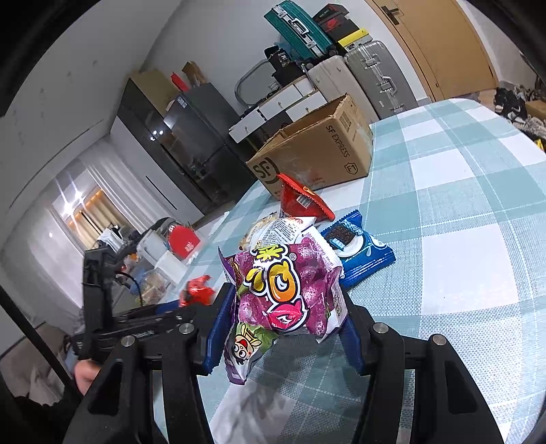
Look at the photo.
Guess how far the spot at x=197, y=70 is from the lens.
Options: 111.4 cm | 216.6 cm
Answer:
216.6 cm
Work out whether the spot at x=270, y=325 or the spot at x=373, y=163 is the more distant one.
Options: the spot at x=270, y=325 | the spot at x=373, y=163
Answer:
the spot at x=373, y=163
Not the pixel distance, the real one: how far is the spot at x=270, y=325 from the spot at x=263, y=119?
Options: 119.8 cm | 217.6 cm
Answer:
217.6 cm
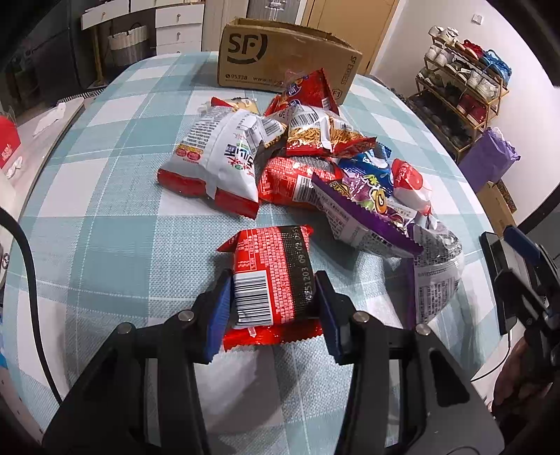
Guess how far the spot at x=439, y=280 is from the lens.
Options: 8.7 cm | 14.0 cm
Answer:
14.0 cm
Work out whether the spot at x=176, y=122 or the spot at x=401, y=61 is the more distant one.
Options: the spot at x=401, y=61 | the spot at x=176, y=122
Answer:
the spot at x=401, y=61
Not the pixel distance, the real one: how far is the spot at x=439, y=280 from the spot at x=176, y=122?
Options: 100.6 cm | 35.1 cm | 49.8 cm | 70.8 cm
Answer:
35.1 cm
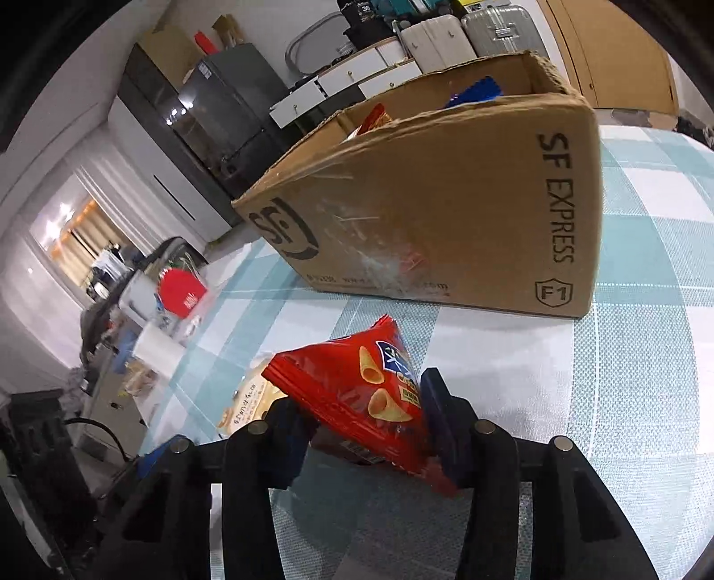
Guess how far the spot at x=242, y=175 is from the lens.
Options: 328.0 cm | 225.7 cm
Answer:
225.7 cm
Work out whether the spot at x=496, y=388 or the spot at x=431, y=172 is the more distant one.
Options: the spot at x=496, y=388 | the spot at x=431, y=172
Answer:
the spot at x=496, y=388
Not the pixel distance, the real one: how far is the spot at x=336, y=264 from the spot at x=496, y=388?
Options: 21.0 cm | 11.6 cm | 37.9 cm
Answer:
11.6 cm
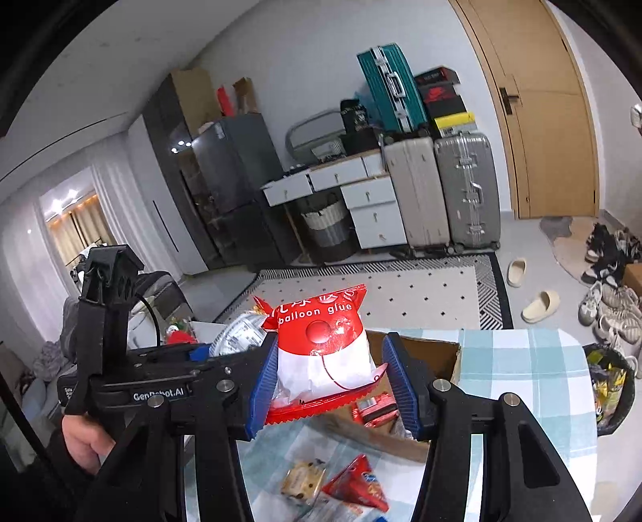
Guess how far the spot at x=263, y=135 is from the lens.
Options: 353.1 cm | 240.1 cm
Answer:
240.1 cm
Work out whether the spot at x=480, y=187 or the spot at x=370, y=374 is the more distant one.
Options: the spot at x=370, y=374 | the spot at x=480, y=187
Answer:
the spot at x=480, y=187
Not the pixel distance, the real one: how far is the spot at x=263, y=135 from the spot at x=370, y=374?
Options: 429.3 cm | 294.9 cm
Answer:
294.9 cm
